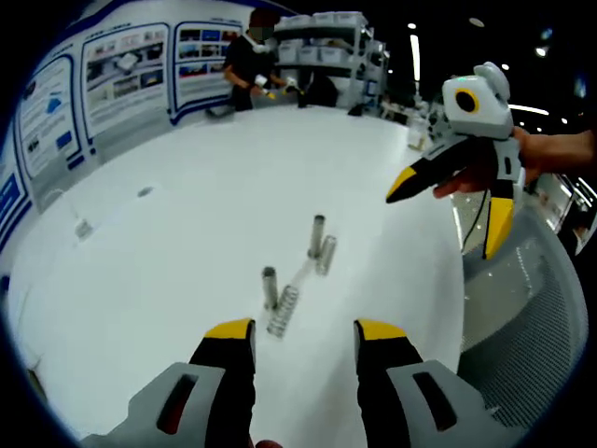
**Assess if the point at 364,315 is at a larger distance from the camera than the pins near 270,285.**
yes

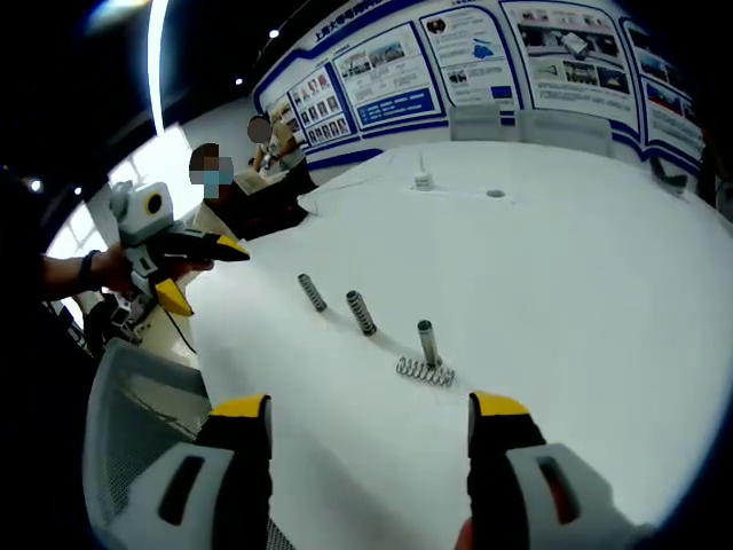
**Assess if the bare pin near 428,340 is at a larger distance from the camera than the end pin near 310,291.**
no

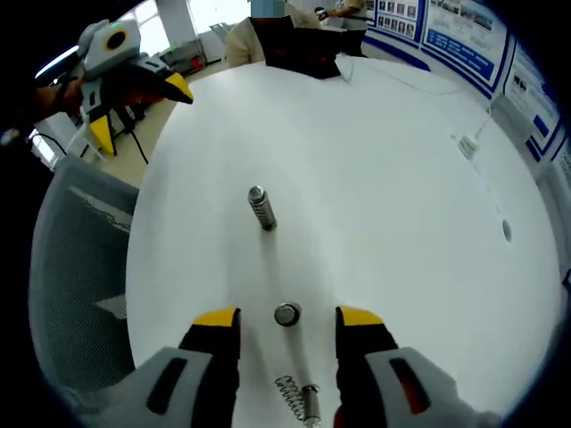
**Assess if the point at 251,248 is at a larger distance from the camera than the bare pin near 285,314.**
yes

